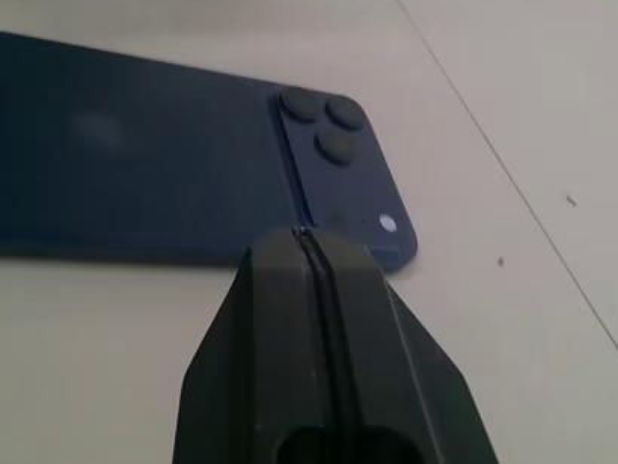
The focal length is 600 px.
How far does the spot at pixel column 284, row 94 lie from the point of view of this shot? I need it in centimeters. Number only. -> 22.2
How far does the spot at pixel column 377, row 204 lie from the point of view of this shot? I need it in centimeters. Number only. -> 21.7
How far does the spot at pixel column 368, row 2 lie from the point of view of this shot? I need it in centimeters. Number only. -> 31.3
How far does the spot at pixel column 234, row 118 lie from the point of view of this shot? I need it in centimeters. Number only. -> 20.9
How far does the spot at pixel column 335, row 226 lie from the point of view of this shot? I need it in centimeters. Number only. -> 19.9
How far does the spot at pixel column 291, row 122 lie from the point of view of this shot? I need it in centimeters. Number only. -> 21.9
